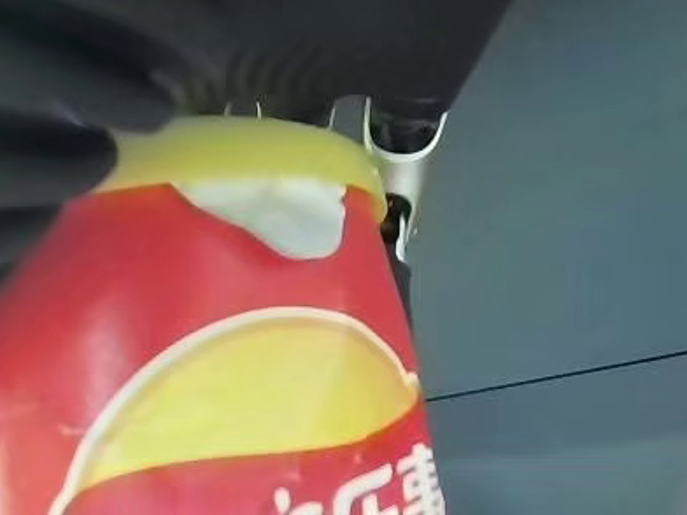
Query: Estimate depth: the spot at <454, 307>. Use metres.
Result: ~0.353 metres.
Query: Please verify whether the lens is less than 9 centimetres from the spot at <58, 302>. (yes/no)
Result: Yes.
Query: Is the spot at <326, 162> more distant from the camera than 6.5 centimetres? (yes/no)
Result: Yes.
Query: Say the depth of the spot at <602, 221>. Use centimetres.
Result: ~30.7 centimetres.
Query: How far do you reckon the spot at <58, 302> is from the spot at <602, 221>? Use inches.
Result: ~11.6 inches.
